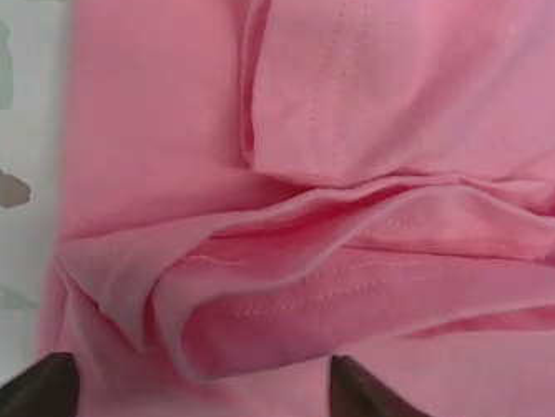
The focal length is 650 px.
Input: Is the robot's tool lined up with the pink cloth at pixel [412, 115], allowing 3 centimeters of error? Yes or no?
Output: no
Input: How far must I push the gripper forward so the fingertips line up with the pink cloth at pixel [412, 115]? (in centimetres) A rough figure will do.
Output: 5
